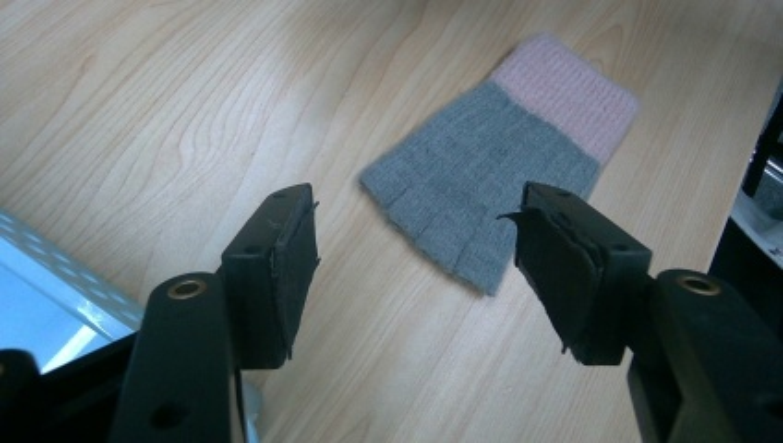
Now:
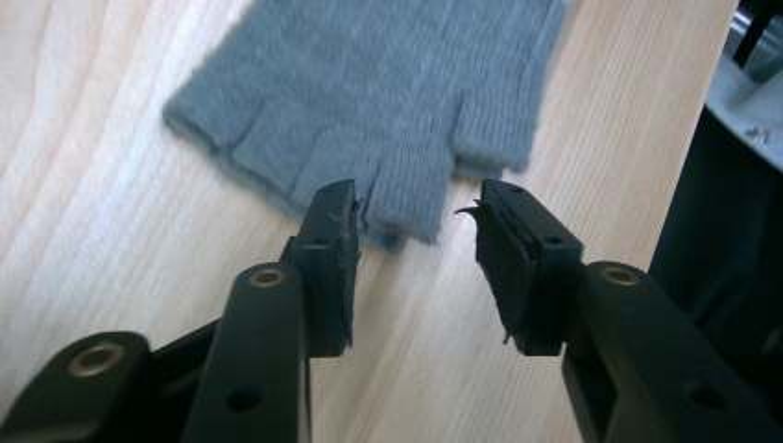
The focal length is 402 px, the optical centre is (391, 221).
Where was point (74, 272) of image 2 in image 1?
hidden
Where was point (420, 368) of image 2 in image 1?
[505, 386]
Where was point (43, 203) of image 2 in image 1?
hidden
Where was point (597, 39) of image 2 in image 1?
[644, 174]
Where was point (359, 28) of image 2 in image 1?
[484, 146]
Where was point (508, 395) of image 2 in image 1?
[568, 422]
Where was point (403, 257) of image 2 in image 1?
[500, 302]
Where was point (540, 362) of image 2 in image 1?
[594, 401]
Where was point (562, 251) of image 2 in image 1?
on the gripper
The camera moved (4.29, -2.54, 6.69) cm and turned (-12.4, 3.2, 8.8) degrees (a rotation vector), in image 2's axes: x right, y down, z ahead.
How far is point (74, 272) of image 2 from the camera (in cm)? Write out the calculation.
Same point in image 1: hidden, so can't triangulate
Estimated depth ≈ 13.1 cm
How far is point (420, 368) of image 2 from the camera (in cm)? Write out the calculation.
Same point in image 1: (505, 386)
Lens distortion: small
Without the rotation = (505, 386) rotated by (12.4, -3.2, -8.8) degrees = (491, 274)
Disparity in y = 274 - 368 = -94 px
Pixels from centre = 274 - 221 = 53 px
Depth = (focal length · move down - pixels from centre · move ahead) / disparity = (402 · (-2.54) - 53 · 6.69) / (-94) = (-1021.08 - 354.57) / (-94) = -1375.65 / (-94) = 14.6 cm
